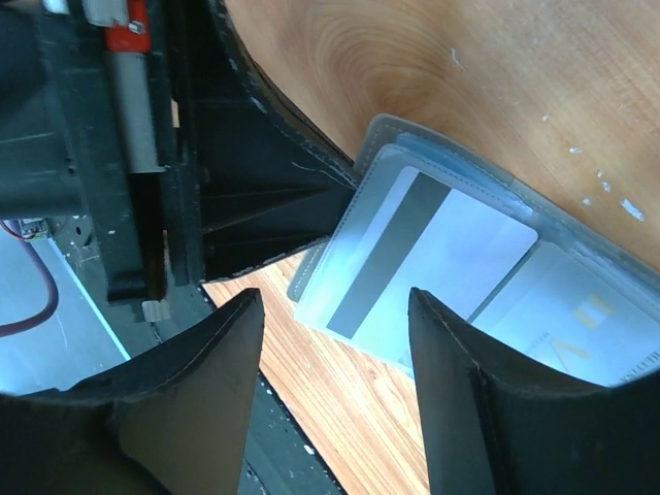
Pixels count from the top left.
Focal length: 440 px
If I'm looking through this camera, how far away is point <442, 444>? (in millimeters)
97 mm
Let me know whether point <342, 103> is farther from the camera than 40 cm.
no
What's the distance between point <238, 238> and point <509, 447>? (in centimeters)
12 cm
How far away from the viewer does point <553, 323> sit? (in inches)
6 in
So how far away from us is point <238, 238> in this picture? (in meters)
0.16 m
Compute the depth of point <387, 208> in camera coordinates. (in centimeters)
17 cm
